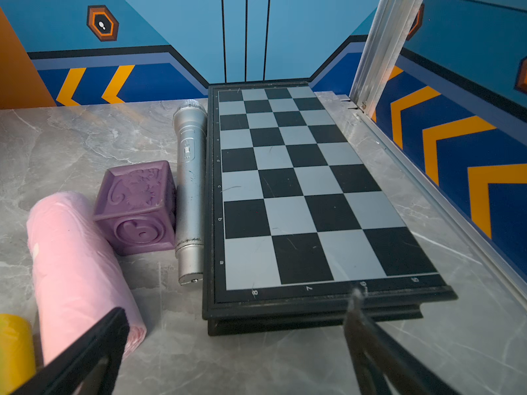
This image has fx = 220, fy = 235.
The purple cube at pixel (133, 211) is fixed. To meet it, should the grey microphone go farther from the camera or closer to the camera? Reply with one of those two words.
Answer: closer
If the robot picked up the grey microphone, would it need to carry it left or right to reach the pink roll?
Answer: left
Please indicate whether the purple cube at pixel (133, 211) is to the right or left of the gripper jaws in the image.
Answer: left
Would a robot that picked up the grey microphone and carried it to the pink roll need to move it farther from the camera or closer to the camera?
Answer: closer
